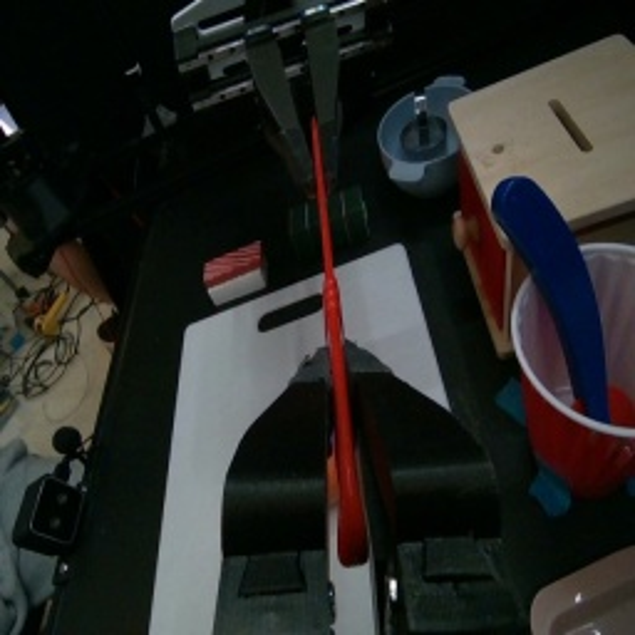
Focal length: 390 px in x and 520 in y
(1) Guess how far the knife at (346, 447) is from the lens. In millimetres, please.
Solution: 101 millimetres
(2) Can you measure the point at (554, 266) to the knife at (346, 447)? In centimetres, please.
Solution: 19.1 centimetres
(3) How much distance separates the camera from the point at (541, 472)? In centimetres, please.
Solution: 28.4 centimetres
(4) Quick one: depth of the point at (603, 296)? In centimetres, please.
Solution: 25.7 centimetres
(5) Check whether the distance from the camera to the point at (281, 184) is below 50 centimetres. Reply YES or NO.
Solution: NO
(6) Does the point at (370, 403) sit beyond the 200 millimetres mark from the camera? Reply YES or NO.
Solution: NO
